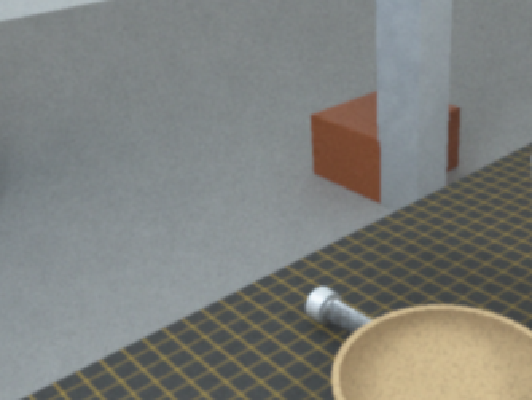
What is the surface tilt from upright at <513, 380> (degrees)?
58 degrees
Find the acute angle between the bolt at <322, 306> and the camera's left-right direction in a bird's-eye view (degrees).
49 degrees
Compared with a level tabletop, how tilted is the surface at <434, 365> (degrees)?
25 degrees
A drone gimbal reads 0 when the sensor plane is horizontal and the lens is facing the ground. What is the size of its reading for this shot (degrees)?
63 degrees
